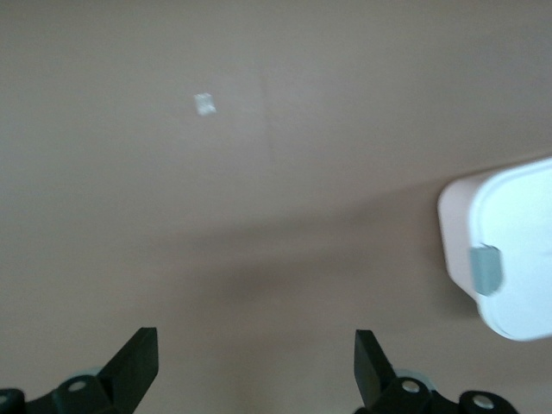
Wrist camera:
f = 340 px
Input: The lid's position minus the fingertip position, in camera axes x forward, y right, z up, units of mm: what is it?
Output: [252, 302, 62]
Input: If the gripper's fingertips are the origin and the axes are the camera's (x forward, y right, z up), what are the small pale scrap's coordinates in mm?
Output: [348, -104, 233]
